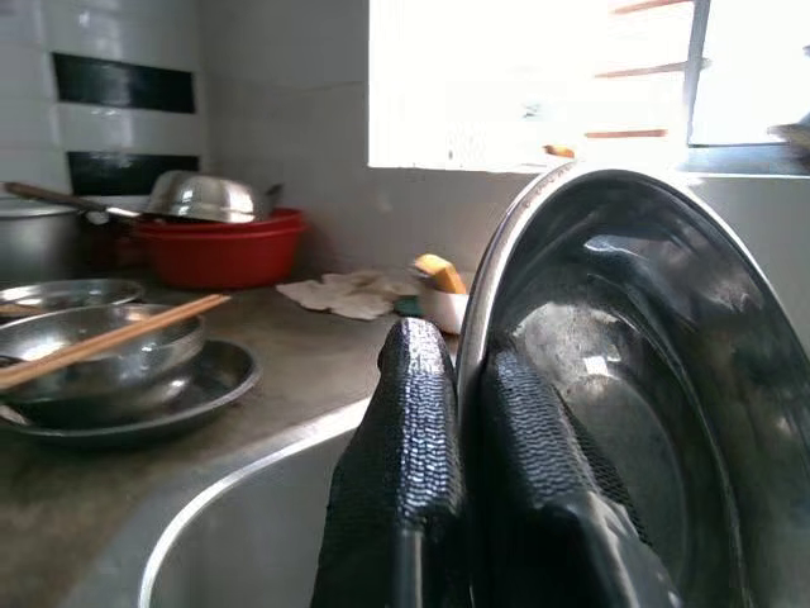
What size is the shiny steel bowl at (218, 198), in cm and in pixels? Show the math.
Real span: about 18.3 cm
Opposite edges: (153, 190), (271, 206)
Span in pixels = sqrt((271 - 153)^2 + (206 - 190)^2) = 119 px
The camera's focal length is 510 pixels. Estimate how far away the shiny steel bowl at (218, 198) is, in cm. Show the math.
Depth = focal length * real span / span in pixels = 510 * 18.3 / 119 = 78.4 cm
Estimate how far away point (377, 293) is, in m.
0.74
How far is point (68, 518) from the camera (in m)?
0.28
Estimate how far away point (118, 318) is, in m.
0.42
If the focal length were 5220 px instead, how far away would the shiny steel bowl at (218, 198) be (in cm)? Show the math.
Depth = focal length * real span / span in pixels = 5220 * 18.3 / 119 = 802.7 cm
